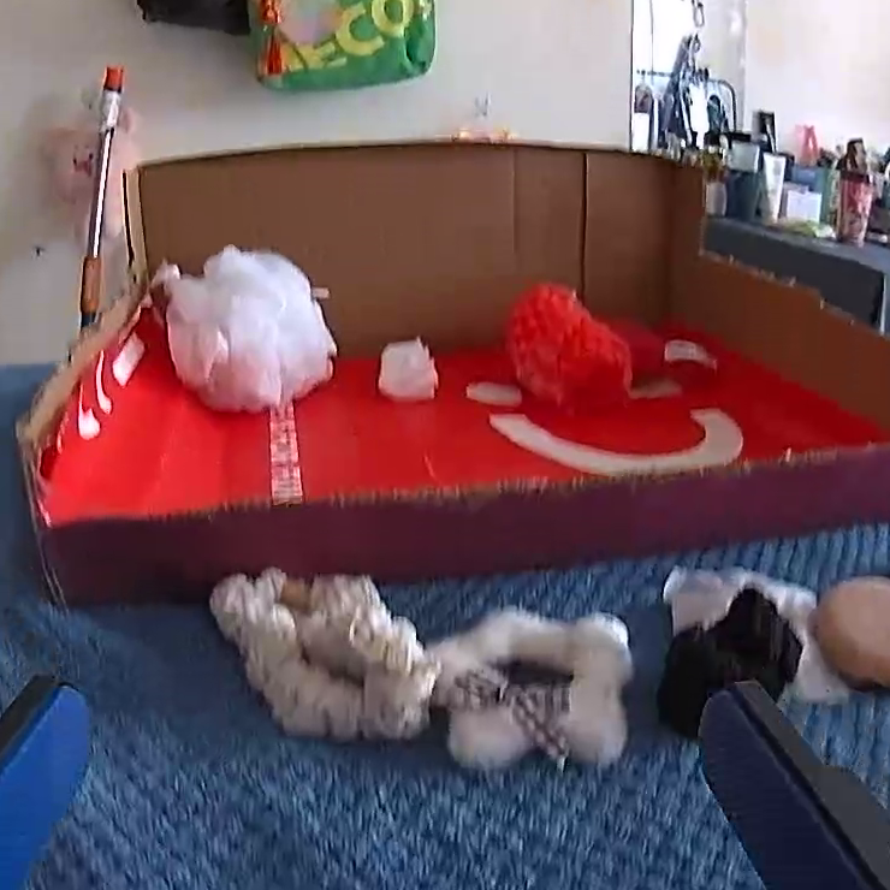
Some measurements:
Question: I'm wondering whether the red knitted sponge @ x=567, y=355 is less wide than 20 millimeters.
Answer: No.

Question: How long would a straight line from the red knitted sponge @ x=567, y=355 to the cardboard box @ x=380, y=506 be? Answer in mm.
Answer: 195

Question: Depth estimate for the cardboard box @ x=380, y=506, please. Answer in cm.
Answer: 21.9

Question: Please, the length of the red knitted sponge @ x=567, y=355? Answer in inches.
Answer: 3.0

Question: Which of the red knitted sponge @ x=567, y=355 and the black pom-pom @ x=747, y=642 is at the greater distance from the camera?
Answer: red knitted sponge

